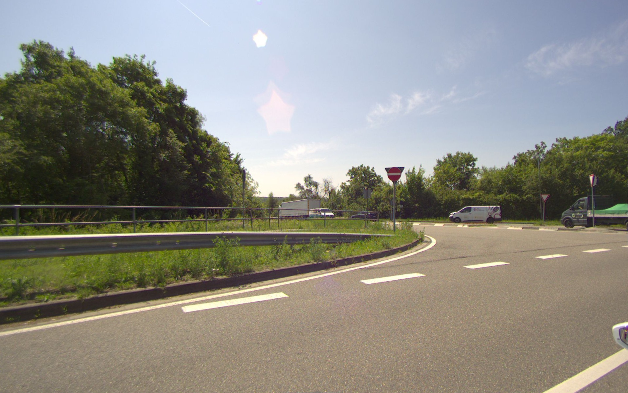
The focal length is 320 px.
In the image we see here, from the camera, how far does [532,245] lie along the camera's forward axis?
10648mm

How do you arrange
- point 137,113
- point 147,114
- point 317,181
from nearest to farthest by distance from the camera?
point 137,113 < point 147,114 < point 317,181

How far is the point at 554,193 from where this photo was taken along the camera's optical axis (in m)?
40.5

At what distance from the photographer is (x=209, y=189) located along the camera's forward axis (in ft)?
81.5

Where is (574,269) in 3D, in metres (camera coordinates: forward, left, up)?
(7.07, -5.66, -1.49)

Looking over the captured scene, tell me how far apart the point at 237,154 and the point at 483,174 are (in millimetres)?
34548

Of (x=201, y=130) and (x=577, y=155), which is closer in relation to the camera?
(x=201, y=130)

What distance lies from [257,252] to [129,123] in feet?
54.2

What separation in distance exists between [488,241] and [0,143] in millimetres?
22330

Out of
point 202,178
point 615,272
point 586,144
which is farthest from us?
point 586,144

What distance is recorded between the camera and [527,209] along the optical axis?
4009 centimetres

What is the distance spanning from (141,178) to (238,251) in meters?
20.3

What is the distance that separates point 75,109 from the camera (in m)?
16.6

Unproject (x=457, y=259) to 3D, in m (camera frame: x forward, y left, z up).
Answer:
(7.93, -3.48, -1.43)

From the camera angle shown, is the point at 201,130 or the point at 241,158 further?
the point at 241,158

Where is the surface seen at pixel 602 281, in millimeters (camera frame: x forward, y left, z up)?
(6126, -5450, -1505)

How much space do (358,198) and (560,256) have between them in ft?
149

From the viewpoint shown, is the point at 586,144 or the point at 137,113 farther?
the point at 586,144

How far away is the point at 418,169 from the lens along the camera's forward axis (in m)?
45.1

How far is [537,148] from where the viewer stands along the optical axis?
46.0m

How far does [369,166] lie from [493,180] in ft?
76.9

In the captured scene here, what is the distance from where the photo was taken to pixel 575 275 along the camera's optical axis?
21.5 ft

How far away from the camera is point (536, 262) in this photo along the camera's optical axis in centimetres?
798
